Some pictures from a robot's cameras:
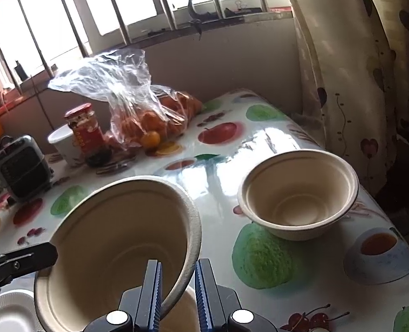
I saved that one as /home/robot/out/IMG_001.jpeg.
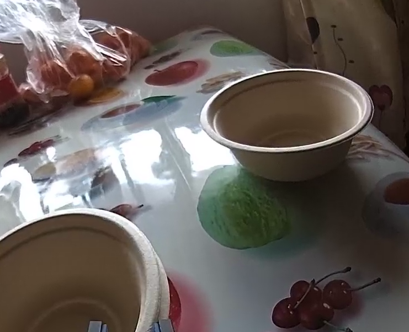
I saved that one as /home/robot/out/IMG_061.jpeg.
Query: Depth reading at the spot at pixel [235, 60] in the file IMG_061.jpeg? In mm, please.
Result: Maybe 475 mm.
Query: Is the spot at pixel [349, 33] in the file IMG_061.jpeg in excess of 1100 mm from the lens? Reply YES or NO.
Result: NO
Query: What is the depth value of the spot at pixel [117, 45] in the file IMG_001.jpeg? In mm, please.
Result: Around 727 mm.
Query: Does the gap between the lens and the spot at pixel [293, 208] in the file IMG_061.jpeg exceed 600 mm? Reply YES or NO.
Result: NO
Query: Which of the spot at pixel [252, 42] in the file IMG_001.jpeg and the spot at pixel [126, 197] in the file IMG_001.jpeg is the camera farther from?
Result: The spot at pixel [252, 42] in the file IMG_001.jpeg.
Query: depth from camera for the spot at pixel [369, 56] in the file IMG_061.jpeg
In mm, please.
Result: Looks like 482 mm.
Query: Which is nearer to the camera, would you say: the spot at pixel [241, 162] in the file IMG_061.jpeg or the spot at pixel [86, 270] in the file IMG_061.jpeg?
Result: Pretty sure it's the spot at pixel [86, 270] in the file IMG_061.jpeg.
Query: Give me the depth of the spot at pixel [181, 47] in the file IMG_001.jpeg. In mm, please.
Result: The spot at pixel [181, 47] in the file IMG_001.jpeg sits about 682 mm away.
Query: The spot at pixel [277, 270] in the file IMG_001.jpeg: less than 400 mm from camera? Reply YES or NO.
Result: YES
